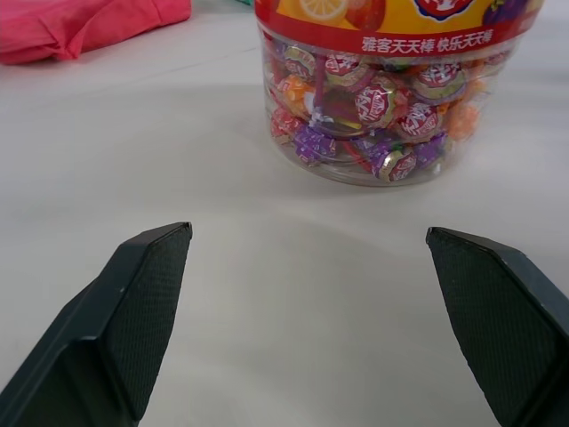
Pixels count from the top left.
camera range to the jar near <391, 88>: 149 millimetres
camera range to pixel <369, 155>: 175 millimetres
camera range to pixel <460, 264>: 85 millimetres
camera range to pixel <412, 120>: 159 millimetres
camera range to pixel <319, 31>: 140 millimetres
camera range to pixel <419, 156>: 174 millimetres
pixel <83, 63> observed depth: 340 millimetres
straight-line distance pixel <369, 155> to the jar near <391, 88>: 36 millimetres
